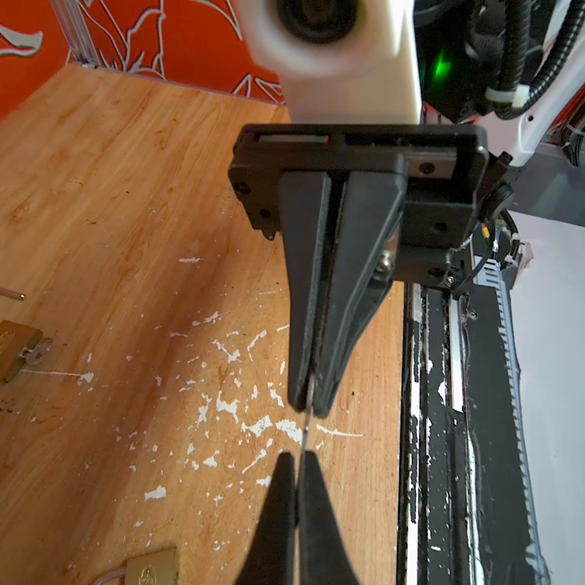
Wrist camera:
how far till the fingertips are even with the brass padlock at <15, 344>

About 23.4 cm

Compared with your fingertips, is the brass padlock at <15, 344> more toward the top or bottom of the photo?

Top

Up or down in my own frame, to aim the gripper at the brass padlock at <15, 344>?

Down

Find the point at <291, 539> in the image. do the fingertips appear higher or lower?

Higher

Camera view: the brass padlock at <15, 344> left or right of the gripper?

Left

